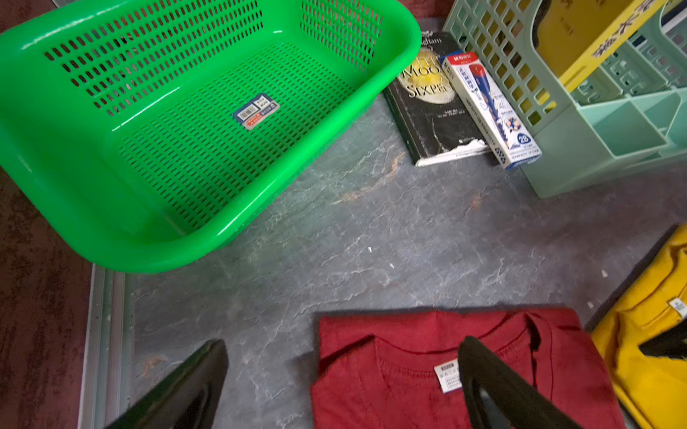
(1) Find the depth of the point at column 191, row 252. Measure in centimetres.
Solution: around 15.6 cm
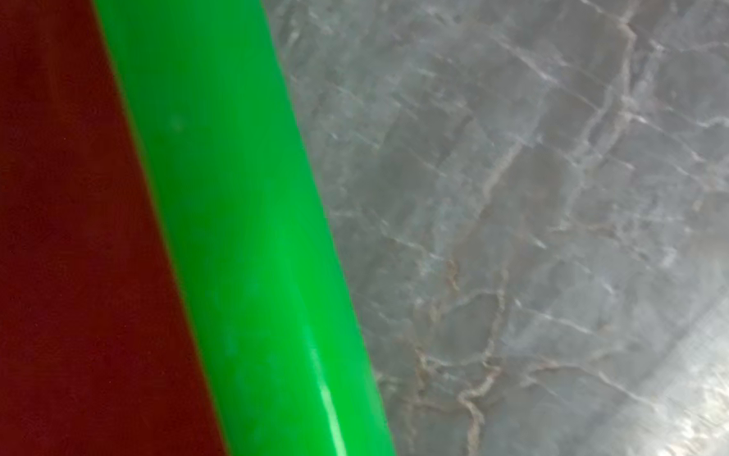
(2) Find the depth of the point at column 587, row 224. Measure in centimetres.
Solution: around 14.5 cm
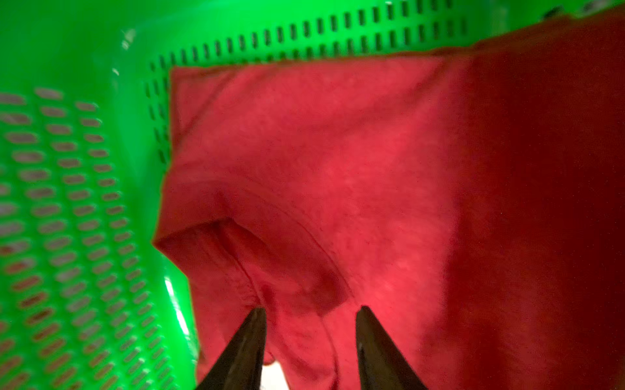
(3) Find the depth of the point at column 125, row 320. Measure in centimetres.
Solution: around 12.3 cm
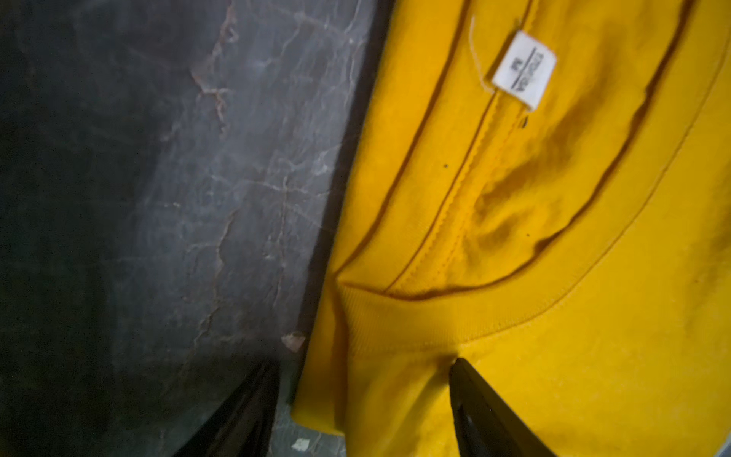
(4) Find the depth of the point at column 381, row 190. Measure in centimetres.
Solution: around 8.0 cm
